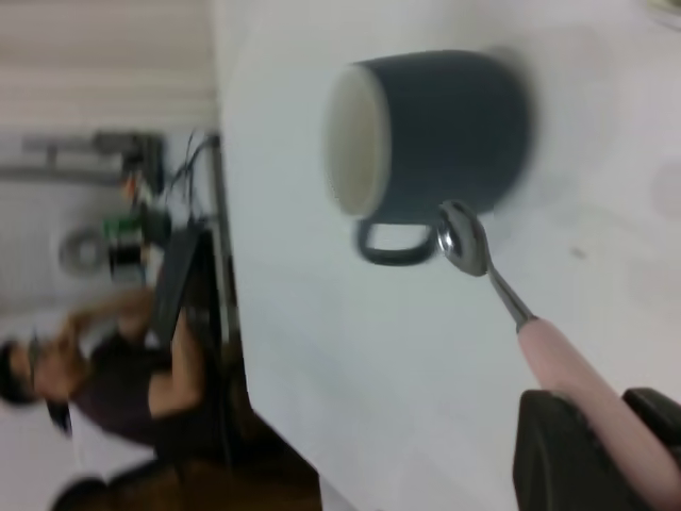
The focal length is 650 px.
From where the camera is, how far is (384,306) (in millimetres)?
517

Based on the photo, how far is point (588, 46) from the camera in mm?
303

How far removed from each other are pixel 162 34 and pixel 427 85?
67.5 cm

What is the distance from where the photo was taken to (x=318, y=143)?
0.608m

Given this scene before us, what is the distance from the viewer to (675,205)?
26.8cm

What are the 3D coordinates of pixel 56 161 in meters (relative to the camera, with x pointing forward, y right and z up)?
(2.062, -0.878, 0.317)

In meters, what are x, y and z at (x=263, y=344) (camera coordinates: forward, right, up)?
(0.849, -0.094, -0.109)

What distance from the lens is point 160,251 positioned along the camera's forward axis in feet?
6.987

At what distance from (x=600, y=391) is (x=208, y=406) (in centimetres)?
194.9

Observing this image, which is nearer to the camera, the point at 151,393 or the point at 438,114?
the point at 438,114

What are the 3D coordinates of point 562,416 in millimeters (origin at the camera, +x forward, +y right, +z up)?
(111, 39, -26)

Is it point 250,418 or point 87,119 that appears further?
point 250,418

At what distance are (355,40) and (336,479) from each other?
42.3 cm

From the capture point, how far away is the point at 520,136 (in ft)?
1.077

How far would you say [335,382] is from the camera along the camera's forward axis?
63.2 cm

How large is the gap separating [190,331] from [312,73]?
1233 mm

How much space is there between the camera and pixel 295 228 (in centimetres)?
68.9

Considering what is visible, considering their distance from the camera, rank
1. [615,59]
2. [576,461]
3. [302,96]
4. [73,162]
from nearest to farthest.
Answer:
[576,461] → [615,59] → [302,96] → [73,162]

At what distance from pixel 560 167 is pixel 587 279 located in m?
0.057

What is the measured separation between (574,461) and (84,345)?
238.7cm

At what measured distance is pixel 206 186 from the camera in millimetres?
1414

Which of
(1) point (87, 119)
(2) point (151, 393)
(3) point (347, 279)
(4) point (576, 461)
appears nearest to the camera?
(4) point (576, 461)

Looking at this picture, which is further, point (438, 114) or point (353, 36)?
point (353, 36)
